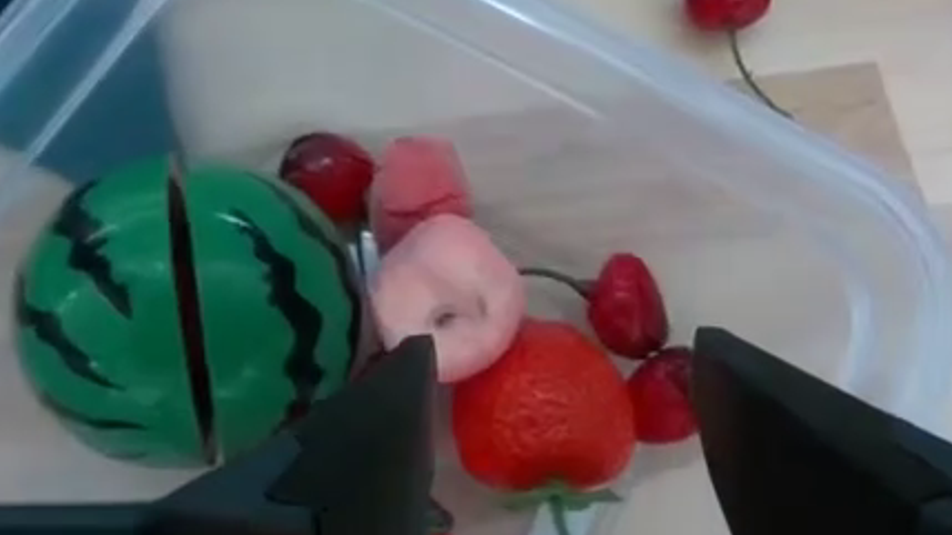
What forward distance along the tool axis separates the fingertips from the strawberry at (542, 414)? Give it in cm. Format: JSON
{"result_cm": 2.5}

